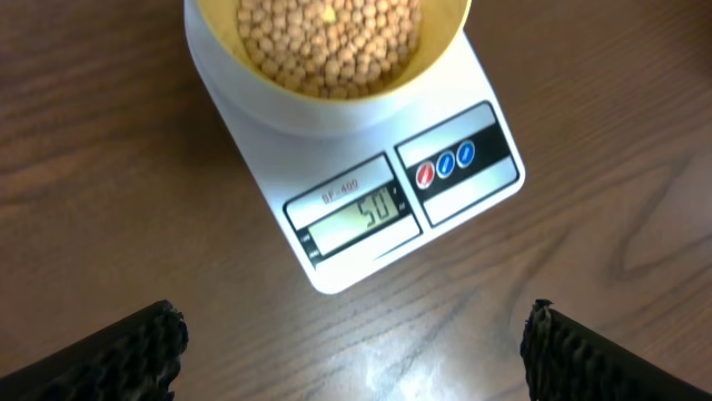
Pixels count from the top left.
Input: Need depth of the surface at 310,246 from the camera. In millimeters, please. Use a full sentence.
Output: The surface at 310,246 lies at roughly 207 millimeters from the camera.
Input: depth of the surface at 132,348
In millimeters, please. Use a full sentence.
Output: The surface at 132,348 appears at a camera distance of 77 millimeters.
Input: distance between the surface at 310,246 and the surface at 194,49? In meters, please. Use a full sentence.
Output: The vector from the surface at 310,246 to the surface at 194,49 has a length of 0.122 meters.
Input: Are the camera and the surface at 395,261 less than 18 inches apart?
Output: yes
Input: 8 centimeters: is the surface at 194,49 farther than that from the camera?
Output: yes
